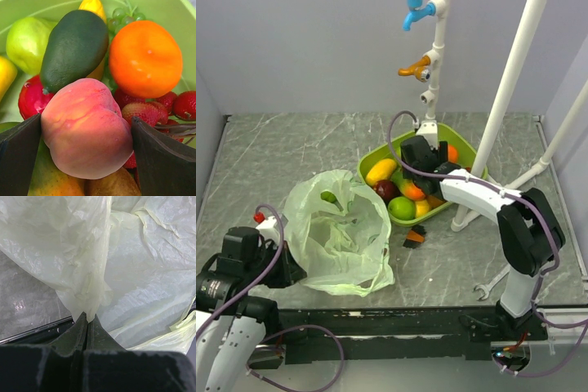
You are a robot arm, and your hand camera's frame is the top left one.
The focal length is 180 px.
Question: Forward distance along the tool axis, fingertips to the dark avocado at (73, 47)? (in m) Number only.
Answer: 0.057

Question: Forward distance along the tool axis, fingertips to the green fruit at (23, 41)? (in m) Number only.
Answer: 0.092

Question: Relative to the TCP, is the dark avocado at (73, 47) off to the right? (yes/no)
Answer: No

